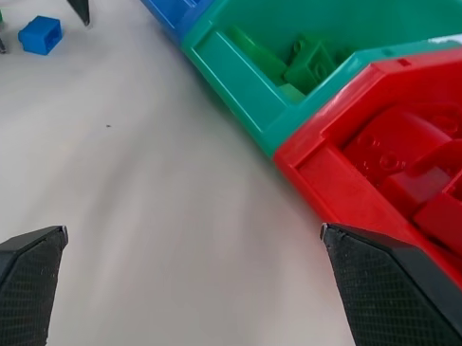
the small blue block - width	0.026 m
